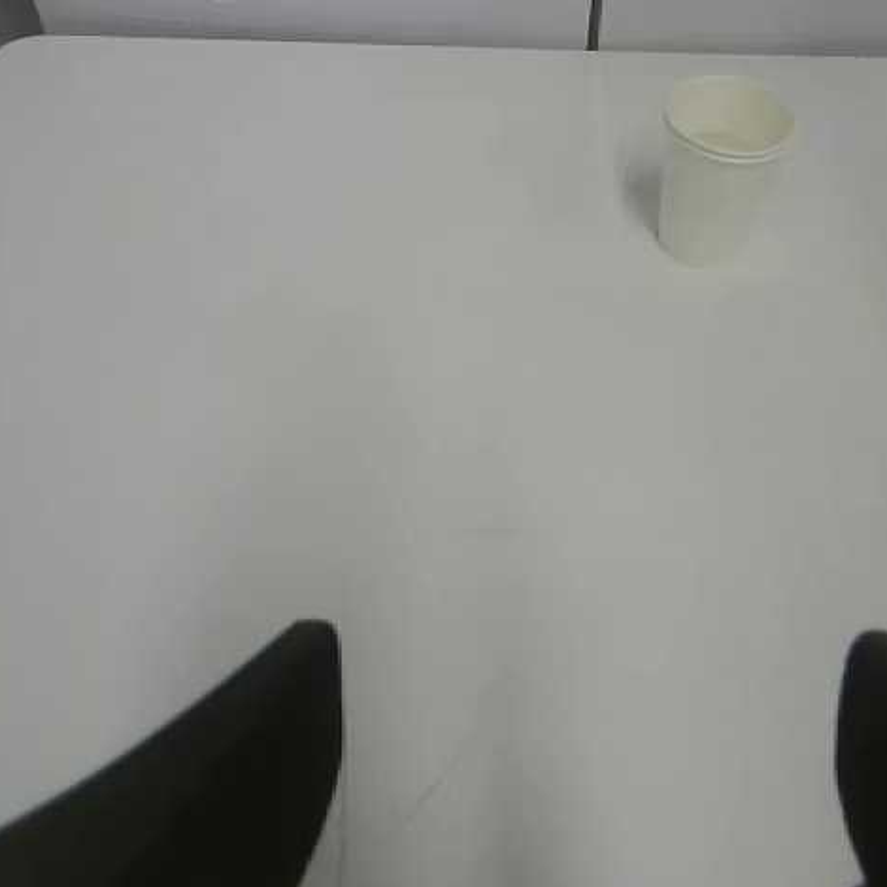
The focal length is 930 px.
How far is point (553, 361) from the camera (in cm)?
48.2
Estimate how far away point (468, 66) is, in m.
0.656
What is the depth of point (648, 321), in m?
0.506
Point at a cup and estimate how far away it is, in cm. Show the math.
Pixel: (727, 121)
Edge pixels: (673, 255), (745, 79)
Size in pixels = √((745 - 673)² + (255 - 79)²) = 190 px
True size ≈ 10.2 cm
Depth = focal length · true size / size in pixels = 930 · 10.2 / 190 = 49.9 cm
